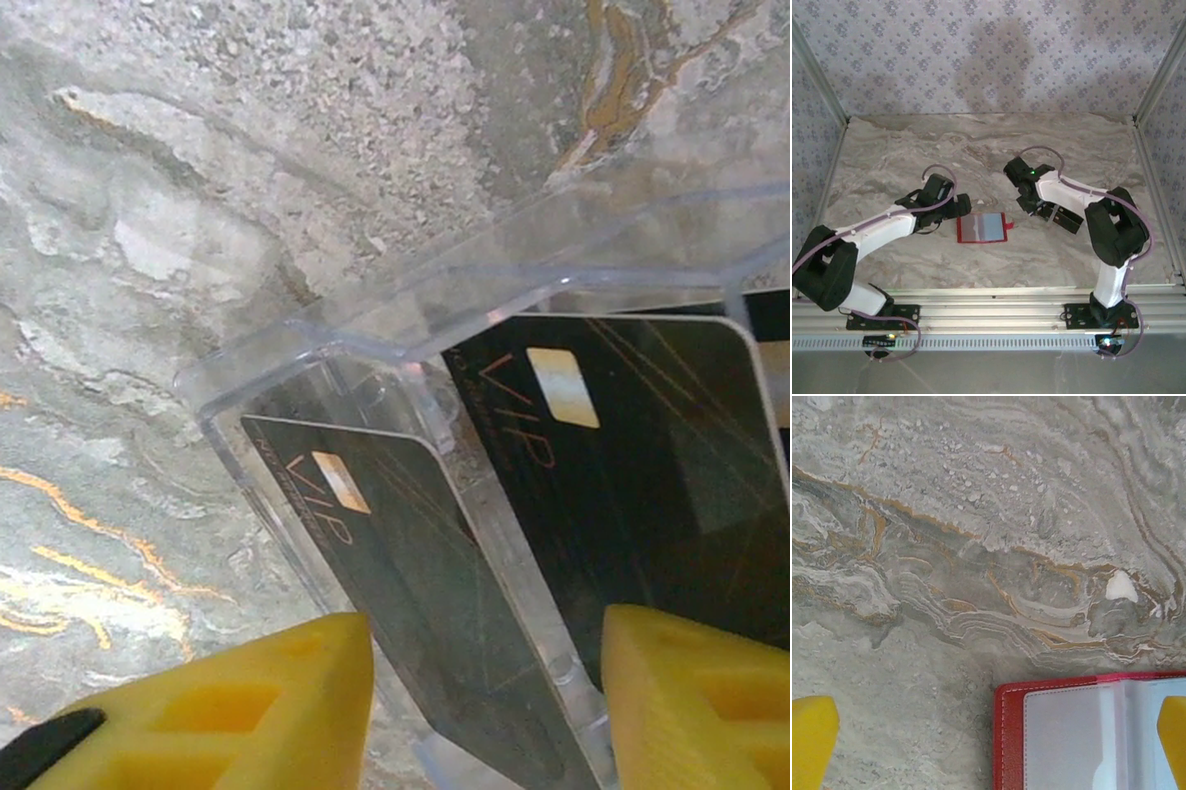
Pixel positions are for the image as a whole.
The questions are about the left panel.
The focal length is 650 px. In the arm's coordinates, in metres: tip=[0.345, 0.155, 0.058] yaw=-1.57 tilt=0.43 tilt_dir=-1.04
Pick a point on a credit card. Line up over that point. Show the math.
Credit card: pixel (397, 560)
Where the gripper would land: (469, 611)
Offset right in the picture ~ -0.010 m
Offset up in the picture ~ 0.008 m
Picture right, in the arm's axes = (cos(yaw), sin(yaw)) = (cos(-1.57), sin(-1.57)) = (0.001, -1.000)
Picture up, in the arm's axes = (-sin(yaw), cos(yaw)) = (1.000, 0.001)
Move = offset right * picture right + offset up * picture up = -0.010 * (0.001, -1.000) + 0.008 * (1.000, 0.001) = (0.008, 0.010) m
New position = tip + move = (0.345, 0.155) + (0.008, 0.010) = (0.353, 0.165) m
Length of the move = sqrt(0.008**2 + 0.010**2) = 0.013 m
Lined up before the move (within 0.02 m)? 0.013 < 0.02, so yes
